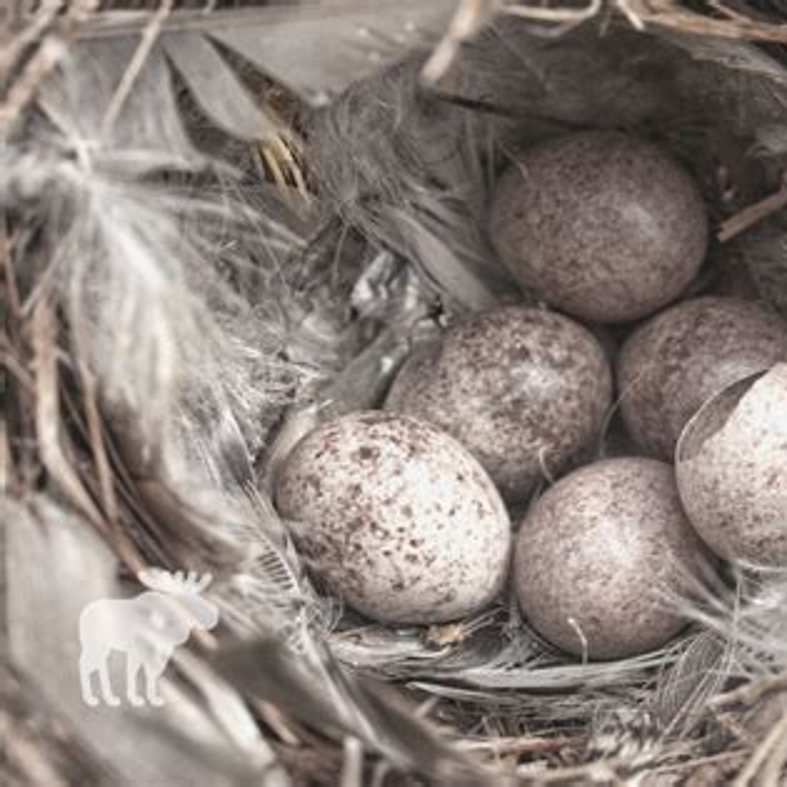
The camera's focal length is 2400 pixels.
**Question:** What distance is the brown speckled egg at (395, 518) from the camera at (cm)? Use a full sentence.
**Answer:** The brown speckled egg at (395, 518) has a depth from the camera of 16.6 cm.

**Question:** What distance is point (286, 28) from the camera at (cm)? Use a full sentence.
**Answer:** Point (286, 28) has a depth from the camera of 14.8 cm.

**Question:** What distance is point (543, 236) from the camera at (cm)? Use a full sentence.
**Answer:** Point (543, 236) has a depth from the camera of 18.2 cm.

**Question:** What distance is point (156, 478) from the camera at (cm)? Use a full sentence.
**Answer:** Point (156, 478) has a depth from the camera of 14.3 cm.

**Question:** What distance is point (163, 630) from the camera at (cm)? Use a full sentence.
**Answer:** Point (163, 630) has a depth from the camera of 14.1 cm.

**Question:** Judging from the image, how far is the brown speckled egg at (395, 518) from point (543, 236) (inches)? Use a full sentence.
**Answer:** Point (543, 236) lies at a distance from the brown speckled egg at (395, 518) of about 1.1 in.

